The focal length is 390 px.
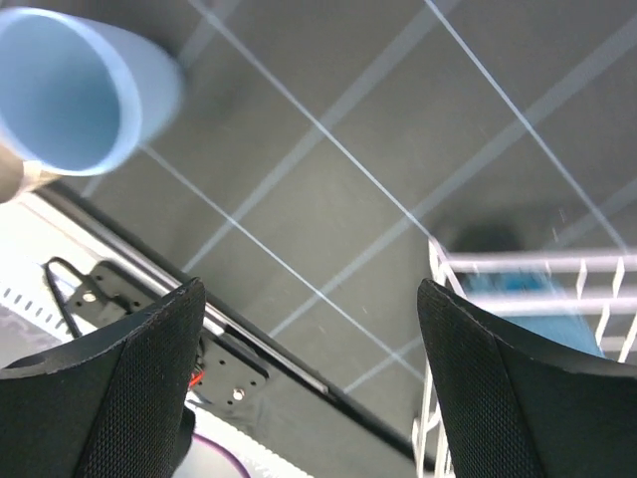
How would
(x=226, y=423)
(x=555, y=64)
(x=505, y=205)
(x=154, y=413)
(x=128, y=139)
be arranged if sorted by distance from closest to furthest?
(x=154, y=413) → (x=128, y=139) → (x=555, y=64) → (x=505, y=205) → (x=226, y=423)

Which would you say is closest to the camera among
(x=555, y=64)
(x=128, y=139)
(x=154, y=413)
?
(x=154, y=413)

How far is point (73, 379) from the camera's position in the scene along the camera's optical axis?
6.8cm

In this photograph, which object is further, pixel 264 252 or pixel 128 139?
pixel 264 252

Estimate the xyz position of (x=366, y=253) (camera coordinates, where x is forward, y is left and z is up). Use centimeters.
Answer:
(33.9, -4.1, -1.1)

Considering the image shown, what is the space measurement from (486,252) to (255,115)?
0.725 ft

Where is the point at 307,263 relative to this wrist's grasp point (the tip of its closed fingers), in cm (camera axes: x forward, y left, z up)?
(19.7, 0.8, -0.1)

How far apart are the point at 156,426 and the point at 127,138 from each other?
15.4cm

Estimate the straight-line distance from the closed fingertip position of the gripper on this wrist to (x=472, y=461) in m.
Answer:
0.08

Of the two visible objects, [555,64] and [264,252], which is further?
[264,252]

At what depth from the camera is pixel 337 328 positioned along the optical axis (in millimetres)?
376

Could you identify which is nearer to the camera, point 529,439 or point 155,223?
point 529,439

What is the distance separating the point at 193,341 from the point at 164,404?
2.9 centimetres

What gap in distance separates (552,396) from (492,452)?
0.03 meters

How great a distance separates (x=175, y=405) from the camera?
0.385 feet

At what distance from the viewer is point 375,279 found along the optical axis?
0.35 m

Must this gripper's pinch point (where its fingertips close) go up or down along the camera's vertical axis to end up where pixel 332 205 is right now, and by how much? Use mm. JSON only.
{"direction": "up", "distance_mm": 47}

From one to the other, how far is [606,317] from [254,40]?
385mm

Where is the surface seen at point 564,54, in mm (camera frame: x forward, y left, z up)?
(264, -168, 128)

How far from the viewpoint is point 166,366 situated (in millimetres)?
110

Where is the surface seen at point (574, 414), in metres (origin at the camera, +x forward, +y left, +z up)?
(0.060, -0.040, -0.027)

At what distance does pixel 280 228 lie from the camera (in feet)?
1.09

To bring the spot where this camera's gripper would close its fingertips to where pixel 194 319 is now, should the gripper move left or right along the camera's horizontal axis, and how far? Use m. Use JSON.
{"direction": "left", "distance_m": 0.040}

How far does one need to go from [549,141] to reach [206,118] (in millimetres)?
259

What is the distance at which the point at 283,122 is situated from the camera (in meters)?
0.29

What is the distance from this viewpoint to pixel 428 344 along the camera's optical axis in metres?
0.14

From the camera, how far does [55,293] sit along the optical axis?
1.165ft
